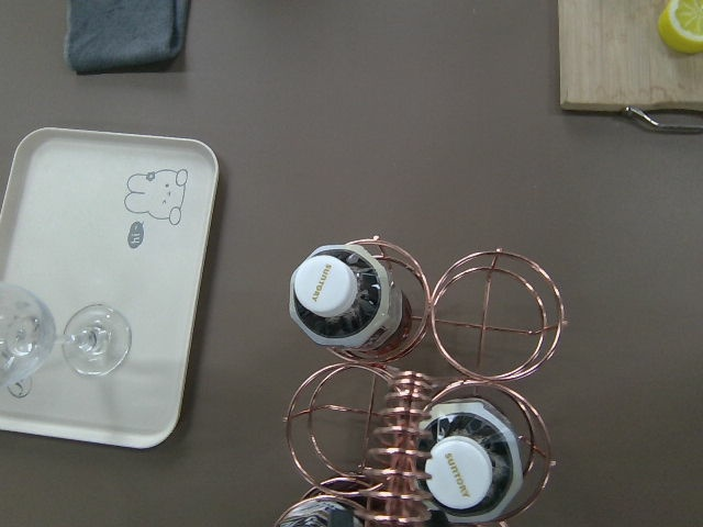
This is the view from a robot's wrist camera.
1. Tell me the distance from the viewpoint to pixel (334, 193).
A) 523 mm
B) 853 mm
A) 523 mm
2. Find the distance between pixel (638, 459) and the camera.
A) 466 mm
B) 257 mm
C) 846 mm
A) 466 mm
3. From where this photo was taken, how far away is pixel (152, 49)?
A) 543 mm
B) 176 mm
C) 309 mm
D) 953 mm
A) 543 mm
4. Estimate the camera's range to pixel (334, 372).
A) 258 mm
B) 489 mm
B) 489 mm
5. Could you check if pixel (153, 440) is closer to the camera than 330 mm?
A) Yes
B) No
B) No
6. How far is pixel (667, 266) from where the picture was taken?
A) 716 mm
B) 493 mm
C) 340 mm
D) 234 mm
B) 493 mm
7. Along the viewing direction, how far away is pixel (674, 324)?
A) 484 mm
B) 276 mm
A) 484 mm
